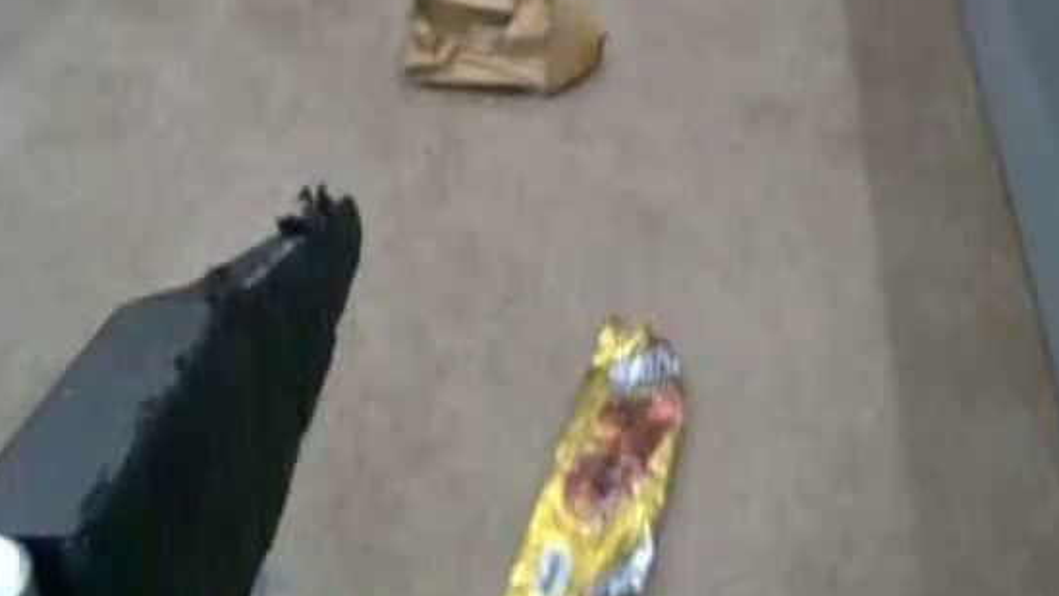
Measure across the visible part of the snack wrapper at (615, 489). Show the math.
Physical size ≈ 7.3 cm
Edge pixels: (552, 467), (665, 507)
Size in pixels = sqrt((665 - 552)^2 + (507 - 467)^2) = 120 px
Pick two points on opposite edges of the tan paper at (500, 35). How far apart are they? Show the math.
Physical size ≈ 18.3 cm
Edge pixels: (406, 31), (607, 40)
Size in pixels = sqrt((607 - 406)^2 + (40 - 31)^2) = 201 px
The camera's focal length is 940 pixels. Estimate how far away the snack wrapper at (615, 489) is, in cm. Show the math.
Distance = focal length * physical size / size in pixels = 940 * 7.3 / 120 = 57.2 cm
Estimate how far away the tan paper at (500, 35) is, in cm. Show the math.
Distance = focal length * physical size / size in pixels = 940 * 18.3 / 201 = 85.6 cm
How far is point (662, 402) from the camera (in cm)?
62.7
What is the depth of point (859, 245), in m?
0.75
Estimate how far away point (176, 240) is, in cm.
72.7
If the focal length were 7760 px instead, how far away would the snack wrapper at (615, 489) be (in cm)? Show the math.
Distance = focal length * physical size / size in pixels = 7760 * 7.3 / 120 = 472.1 cm
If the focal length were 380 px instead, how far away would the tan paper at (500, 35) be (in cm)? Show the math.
Distance = focal length * physical size / size in pixels = 380 * 18.3 / 201 = 34.6 cm
